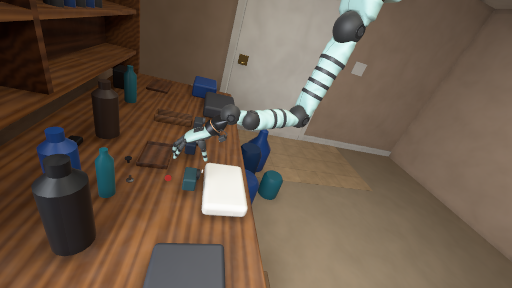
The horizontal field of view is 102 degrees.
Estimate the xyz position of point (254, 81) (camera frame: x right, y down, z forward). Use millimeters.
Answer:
(-22, -908, 3014)

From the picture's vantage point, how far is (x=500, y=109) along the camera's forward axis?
2.832m

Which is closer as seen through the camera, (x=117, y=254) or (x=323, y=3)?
(x=117, y=254)

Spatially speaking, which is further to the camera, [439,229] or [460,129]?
[460,129]

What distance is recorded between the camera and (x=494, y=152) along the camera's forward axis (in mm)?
2821

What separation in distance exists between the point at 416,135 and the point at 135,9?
4.594 meters

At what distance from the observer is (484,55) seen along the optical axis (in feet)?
10.130

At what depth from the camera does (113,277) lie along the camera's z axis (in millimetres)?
558

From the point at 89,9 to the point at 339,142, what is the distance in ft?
12.504

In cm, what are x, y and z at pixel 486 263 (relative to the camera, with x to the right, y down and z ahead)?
(262.7, 136.2, 236.4)

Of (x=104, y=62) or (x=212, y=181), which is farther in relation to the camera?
(x=104, y=62)

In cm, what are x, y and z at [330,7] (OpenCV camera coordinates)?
(95.5, -174.9, 265.8)

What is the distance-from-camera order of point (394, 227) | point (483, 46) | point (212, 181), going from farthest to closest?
1. point (483, 46)
2. point (394, 227)
3. point (212, 181)

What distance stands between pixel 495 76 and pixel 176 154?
438.2 cm

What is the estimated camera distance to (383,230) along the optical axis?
2333mm

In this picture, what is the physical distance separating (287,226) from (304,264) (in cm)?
36.0

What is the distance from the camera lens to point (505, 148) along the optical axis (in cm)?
272.8

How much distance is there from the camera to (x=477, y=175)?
2.950 m

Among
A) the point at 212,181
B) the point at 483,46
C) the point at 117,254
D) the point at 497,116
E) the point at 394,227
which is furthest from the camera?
the point at 483,46

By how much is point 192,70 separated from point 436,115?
4085mm

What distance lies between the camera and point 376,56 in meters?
3.154

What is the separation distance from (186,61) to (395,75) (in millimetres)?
3257

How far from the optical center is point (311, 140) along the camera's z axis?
3783 millimetres
